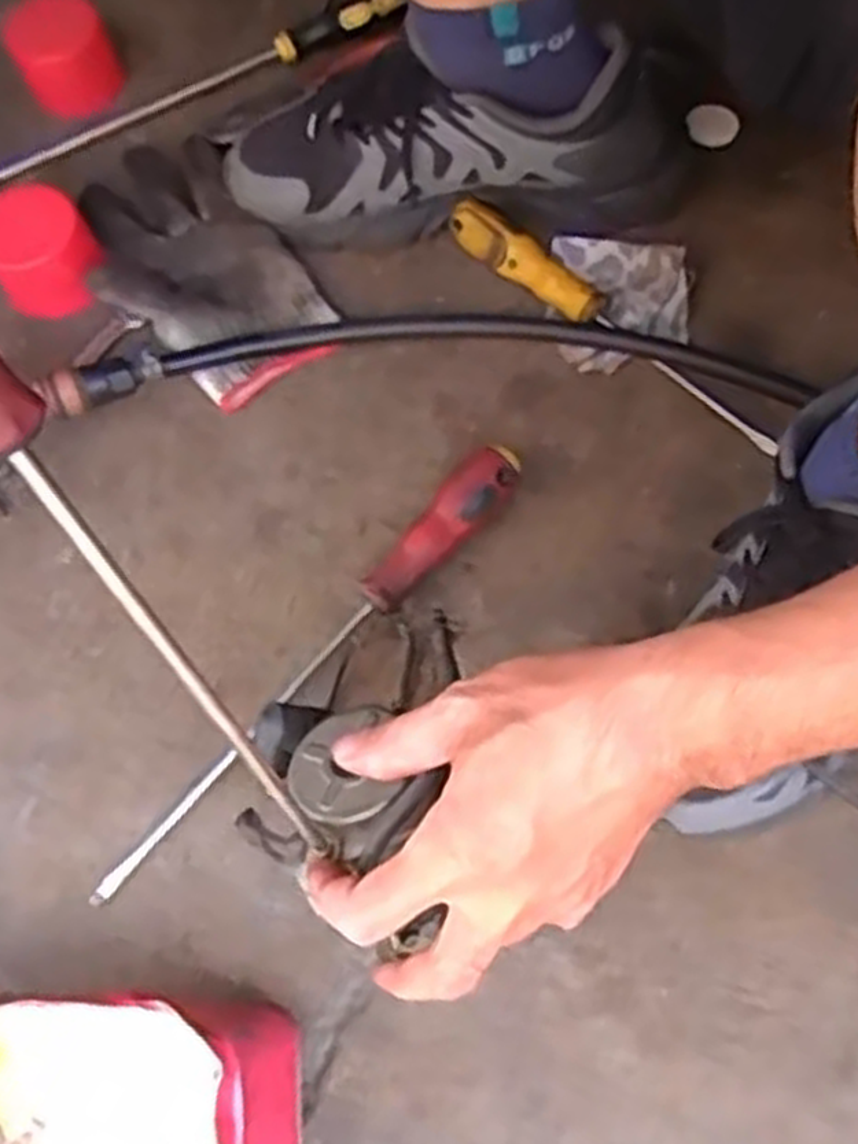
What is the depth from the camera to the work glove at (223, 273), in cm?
65.7
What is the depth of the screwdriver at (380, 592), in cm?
54.4
